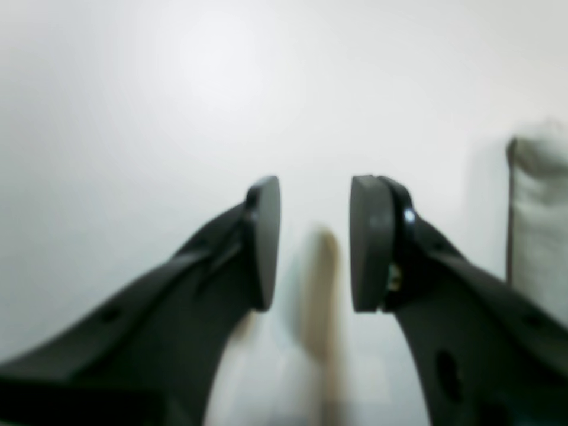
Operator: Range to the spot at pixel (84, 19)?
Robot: 12.2 cm
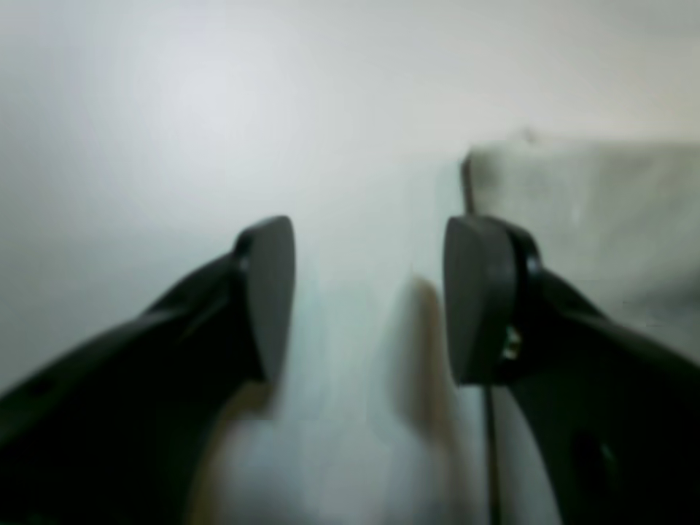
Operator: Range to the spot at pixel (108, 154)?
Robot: 11.5 cm
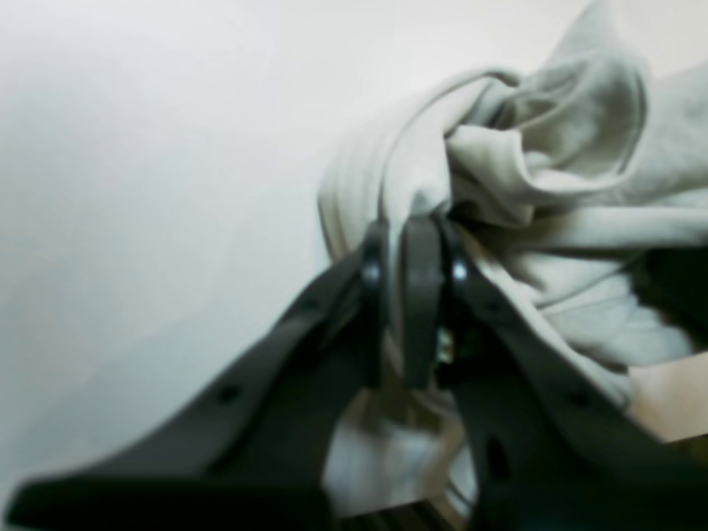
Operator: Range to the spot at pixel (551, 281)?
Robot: 13.9 cm
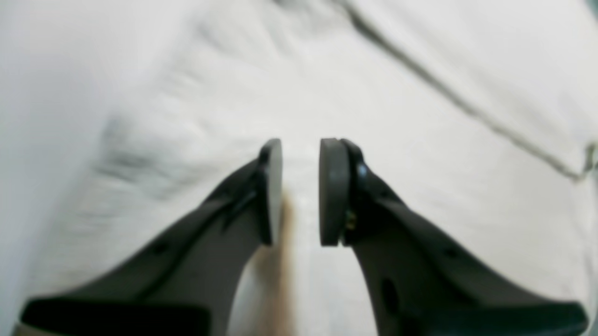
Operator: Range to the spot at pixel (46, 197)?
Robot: 12.4 cm
